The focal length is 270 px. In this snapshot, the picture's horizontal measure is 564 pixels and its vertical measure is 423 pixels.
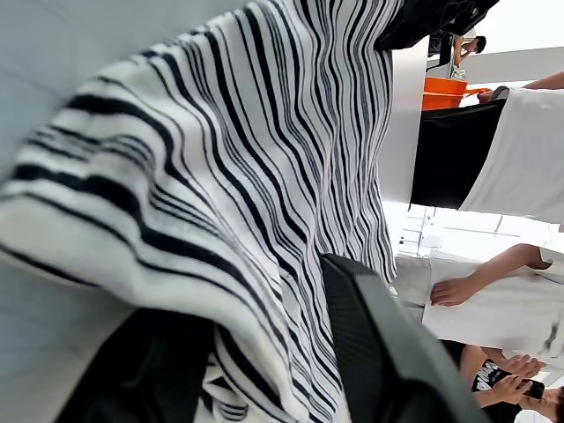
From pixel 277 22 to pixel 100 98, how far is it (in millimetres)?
62

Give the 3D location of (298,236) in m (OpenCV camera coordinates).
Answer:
(0.009, 0.003, 0.124)

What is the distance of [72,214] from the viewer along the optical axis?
6.2 cm

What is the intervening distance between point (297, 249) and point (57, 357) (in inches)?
3.56

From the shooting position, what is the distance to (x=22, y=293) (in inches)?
2.40

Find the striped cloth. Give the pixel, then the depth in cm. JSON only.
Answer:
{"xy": [220, 159], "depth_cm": 8.1}

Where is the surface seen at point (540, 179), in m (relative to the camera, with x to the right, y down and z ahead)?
(0.723, -0.144, 0.734)

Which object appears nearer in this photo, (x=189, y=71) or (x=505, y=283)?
(x=189, y=71)

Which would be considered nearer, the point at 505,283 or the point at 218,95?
the point at 218,95

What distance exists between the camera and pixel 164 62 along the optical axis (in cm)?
6.9

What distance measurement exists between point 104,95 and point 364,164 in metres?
0.17

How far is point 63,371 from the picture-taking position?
0.07 meters

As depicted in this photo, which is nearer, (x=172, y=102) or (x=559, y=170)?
(x=172, y=102)

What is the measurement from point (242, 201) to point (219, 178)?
12 millimetres

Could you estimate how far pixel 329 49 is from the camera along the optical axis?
127mm

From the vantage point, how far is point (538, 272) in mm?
858

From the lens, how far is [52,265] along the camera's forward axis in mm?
61

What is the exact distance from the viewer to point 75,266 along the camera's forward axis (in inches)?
2.43
